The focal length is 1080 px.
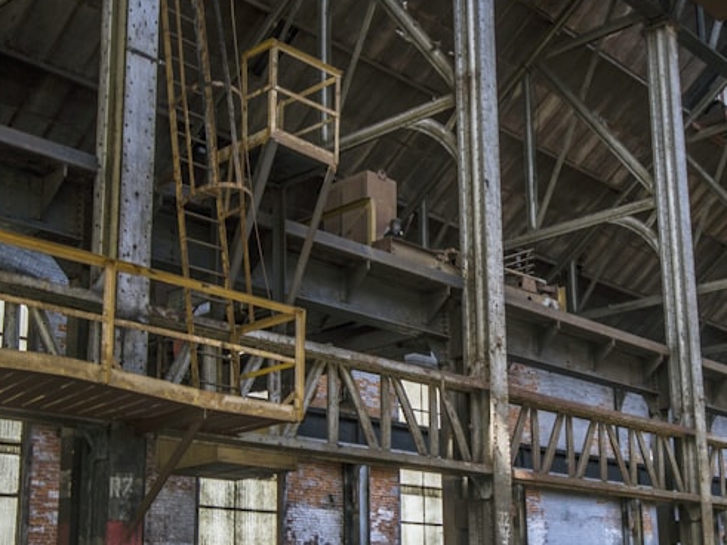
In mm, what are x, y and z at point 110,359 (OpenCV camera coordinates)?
(-1721, 603, 7614)

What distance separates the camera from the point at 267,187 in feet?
41.8

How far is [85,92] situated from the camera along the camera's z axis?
51.0 ft

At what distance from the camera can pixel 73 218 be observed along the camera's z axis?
1233 centimetres

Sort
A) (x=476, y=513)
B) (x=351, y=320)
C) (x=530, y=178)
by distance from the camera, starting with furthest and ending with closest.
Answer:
(x=530, y=178)
(x=351, y=320)
(x=476, y=513)

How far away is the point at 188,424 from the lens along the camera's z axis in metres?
8.80

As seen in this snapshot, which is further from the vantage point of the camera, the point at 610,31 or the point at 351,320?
the point at 610,31

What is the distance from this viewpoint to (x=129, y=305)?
878 centimetres

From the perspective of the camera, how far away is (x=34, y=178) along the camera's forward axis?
12221 millimetres

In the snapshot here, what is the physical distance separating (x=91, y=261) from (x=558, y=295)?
11.2 meters

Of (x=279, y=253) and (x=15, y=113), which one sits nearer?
(x=279, y=253)

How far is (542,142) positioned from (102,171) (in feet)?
41.1

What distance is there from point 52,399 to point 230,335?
1.71 metres

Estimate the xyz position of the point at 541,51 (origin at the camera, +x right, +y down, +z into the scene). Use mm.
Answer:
(2946, -3650, 17963)

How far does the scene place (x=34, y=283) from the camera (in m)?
8.06

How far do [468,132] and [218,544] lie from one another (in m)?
7.99

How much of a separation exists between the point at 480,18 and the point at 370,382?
798 cm

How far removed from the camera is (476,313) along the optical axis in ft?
40.9

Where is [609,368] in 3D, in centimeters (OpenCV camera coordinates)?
(443, 172, 1913)

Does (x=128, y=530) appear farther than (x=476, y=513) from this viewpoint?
No

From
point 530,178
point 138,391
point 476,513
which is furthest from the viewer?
point 530,178

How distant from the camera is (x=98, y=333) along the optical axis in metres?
8.64

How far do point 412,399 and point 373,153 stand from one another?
5226 mm
